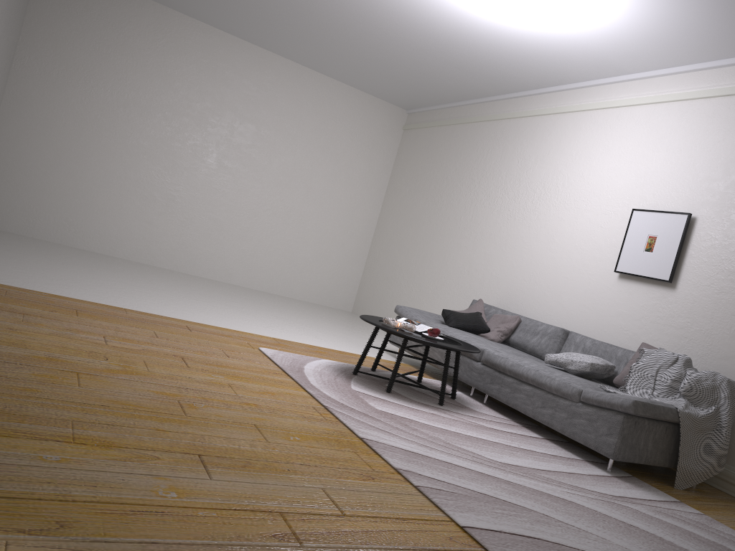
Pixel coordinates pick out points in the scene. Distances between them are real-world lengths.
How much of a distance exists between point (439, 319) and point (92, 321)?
3336 millimetres

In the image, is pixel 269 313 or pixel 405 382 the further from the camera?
pixel 269 313

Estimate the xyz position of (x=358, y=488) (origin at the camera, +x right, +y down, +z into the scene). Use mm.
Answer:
(-134, 829, 2485)

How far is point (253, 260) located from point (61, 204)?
98.2 inches

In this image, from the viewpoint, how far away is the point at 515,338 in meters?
5.92

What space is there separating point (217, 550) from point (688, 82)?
534cm

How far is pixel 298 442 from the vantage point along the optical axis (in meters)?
2.84

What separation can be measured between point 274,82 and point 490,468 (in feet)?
22.7

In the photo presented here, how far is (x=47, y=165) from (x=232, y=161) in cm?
221

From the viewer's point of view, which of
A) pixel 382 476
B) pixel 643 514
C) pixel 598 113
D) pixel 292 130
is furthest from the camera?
pixel 292 130

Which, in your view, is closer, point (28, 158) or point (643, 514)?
point (643, 514)

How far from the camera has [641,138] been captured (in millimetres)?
5732

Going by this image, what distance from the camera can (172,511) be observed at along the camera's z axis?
1871mm

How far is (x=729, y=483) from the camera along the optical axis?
434 cm

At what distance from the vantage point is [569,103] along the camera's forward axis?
666cm

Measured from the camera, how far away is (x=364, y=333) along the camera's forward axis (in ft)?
25.0

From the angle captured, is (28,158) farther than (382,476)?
Yes

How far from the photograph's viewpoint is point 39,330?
347 cm

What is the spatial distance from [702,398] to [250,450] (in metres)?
3.11

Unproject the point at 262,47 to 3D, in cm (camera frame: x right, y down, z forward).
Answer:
(-176, -309, 858)

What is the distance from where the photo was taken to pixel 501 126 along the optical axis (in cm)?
761

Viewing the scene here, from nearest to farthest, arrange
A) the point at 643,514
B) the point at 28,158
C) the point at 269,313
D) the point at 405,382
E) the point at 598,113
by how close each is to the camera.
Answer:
the point at 643,514 < the point at 405,382 < the point at 598,113 < the point at 269,313 < the point at 28,158

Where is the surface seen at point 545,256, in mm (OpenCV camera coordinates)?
(1541, -200, 6440)
